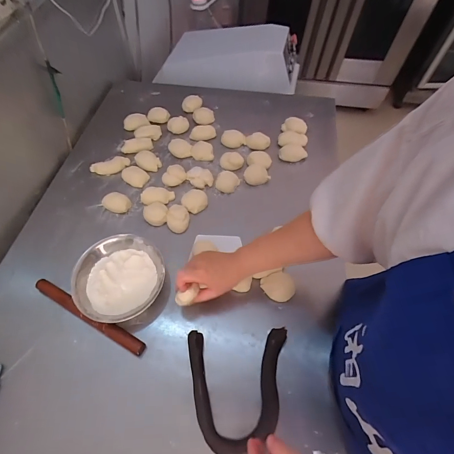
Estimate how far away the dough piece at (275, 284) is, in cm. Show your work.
Opposite edges: (260, 286), (295, 286)
True size ≈ 7.5 cm
Apparent size = 295 − 260 = 35 px
Focal length ≈ 290 px
Depth = focal length × true size / apparent size = 290 × 7.5 / 35 = 62.1 cm
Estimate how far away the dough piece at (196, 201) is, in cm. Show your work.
Opposite edges: (180, 201), (207, 201)
True size ≈ 7.0 cm
Apparent size = 207 − 180 = 27 px
Depth = focal length × true size / apparent size = 290 × 7.0 / 27 = 75.2 cm
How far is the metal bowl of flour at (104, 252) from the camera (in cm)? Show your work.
Opposite edges: (71, 277), (165, 277)
True size ≈ 20.0 cm
Apparent size = 165 − 71 = 94 px
Depth = focal length × true size / apparent size = 290 × 20.0 / 94 = 61.7 cm
